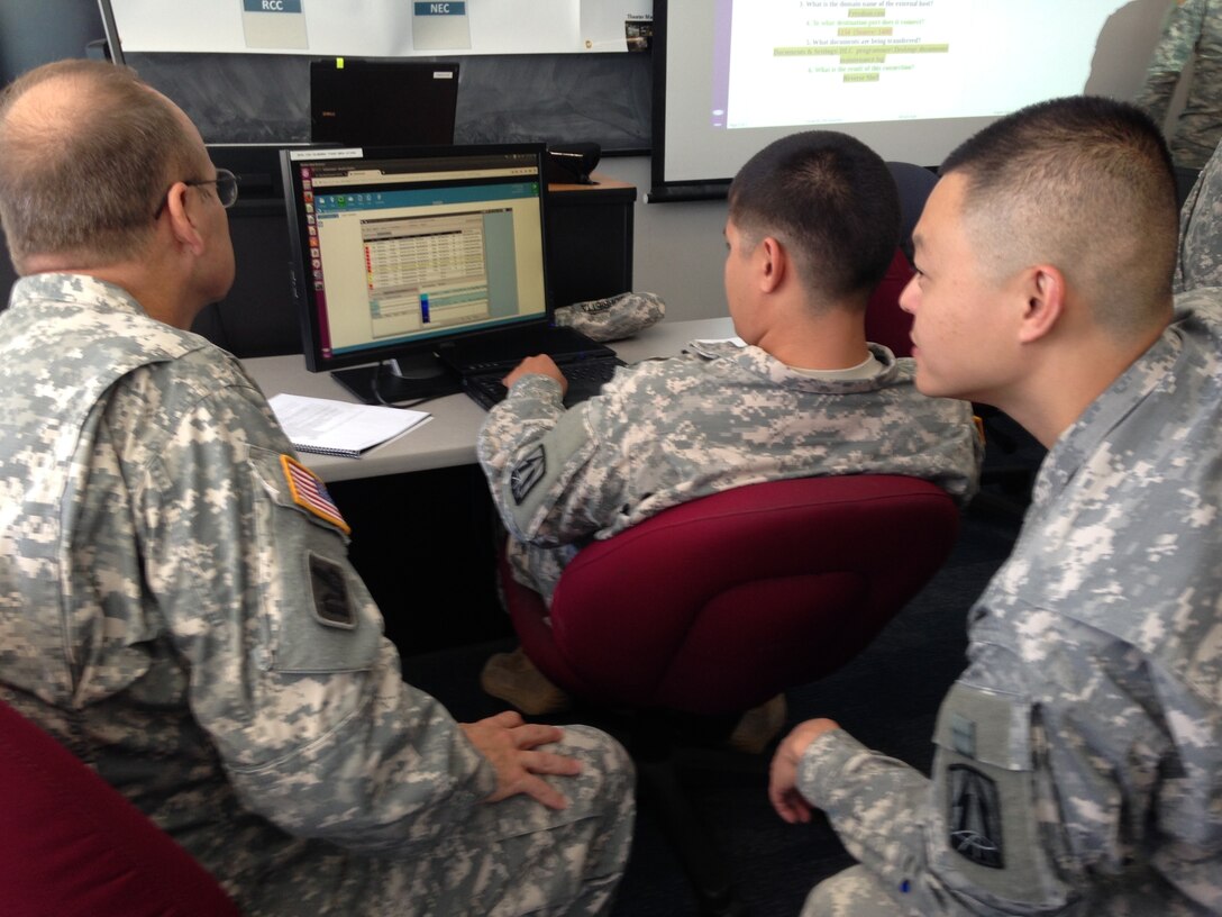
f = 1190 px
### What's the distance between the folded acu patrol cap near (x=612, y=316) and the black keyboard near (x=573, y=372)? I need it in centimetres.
Roughly 28.8 cm.

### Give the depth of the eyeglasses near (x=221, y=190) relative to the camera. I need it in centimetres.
That's 152.3 cm.

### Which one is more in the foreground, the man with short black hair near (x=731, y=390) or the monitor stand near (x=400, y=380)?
That's the man with short black hair.

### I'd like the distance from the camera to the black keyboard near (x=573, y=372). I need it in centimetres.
The depth is 217.2 cm.

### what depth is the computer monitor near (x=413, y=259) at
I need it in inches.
82.5 in or so.

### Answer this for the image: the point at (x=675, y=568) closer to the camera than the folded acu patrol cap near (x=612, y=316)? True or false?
True.

